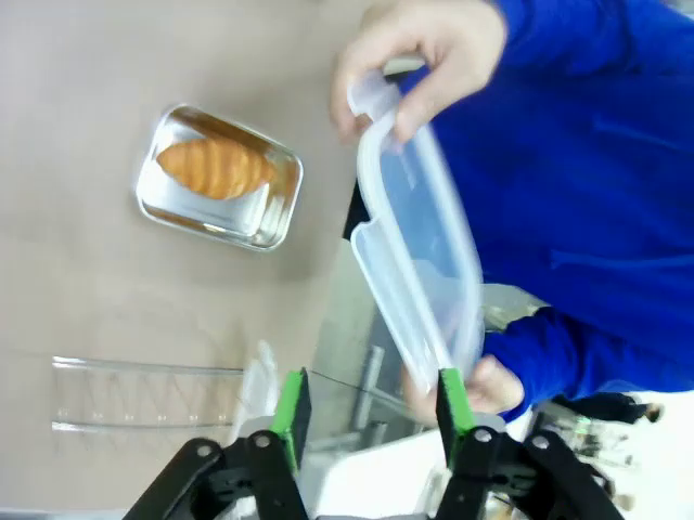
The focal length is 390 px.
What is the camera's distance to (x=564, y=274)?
1.327ft

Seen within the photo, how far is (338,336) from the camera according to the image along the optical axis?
6.080 feet

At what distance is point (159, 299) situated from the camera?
0.43 m

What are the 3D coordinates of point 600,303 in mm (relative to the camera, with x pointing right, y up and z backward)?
(284, -37, -380)

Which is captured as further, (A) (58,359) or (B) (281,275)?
(B) (281,275)

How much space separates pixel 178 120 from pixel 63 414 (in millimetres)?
374

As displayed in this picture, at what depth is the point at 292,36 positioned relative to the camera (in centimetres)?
46.9

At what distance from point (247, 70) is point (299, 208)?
20.3 cm

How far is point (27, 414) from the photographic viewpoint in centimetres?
33.1

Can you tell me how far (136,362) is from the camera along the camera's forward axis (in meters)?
0.42

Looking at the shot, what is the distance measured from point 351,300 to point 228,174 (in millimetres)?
1472

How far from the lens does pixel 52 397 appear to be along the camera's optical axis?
35.4 cm

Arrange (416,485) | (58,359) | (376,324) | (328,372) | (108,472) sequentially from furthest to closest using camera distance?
(376,324) > (328,372) > (416,485) > (108,472) > (58,359)

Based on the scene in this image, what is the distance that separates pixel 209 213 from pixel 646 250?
0.49 metres

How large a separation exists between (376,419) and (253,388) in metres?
1.86

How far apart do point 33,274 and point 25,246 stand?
0.03 m

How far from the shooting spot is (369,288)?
192.4 centimetres

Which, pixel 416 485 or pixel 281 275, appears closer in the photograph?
pixel 281 275

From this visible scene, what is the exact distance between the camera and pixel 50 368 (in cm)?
35.0

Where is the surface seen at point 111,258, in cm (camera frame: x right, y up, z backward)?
(-26.4, 1.4, -38.5)

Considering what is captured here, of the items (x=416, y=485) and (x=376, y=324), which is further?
(x=376, y=324)

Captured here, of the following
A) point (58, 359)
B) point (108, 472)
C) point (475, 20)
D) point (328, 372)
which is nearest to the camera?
point (475, 20)

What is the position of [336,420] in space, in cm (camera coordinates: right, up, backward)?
(-5.7, -79.1, -197.5)
